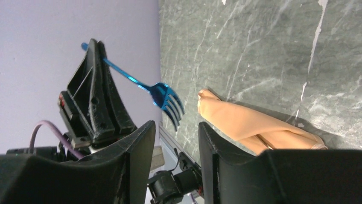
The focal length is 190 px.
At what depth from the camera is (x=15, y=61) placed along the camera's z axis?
1.613ft

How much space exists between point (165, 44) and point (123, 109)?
42.1cm

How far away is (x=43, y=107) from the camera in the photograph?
556 millimetres

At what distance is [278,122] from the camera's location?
27.6 cm

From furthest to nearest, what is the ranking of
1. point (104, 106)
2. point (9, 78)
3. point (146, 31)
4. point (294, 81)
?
point (146, 31), point (9, 78), point (294, 81), point (104, 106)

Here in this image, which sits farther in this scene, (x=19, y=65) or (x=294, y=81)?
(x=19, y=65)

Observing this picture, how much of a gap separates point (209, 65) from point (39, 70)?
0.48m

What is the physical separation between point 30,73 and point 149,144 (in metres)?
0.58

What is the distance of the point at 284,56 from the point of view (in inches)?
10.60

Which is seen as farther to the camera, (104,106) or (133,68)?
(133,68)

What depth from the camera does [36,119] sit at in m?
0.56

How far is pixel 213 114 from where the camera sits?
0.40m

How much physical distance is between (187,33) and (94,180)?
0.48 meters

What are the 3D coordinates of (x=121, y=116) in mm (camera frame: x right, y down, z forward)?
(-79, 19, 235)

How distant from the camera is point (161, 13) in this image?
1.959 ft

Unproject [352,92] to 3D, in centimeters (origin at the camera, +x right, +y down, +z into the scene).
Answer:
(19.1, -1.0, 20.7)

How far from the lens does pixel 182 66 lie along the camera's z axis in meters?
0.54
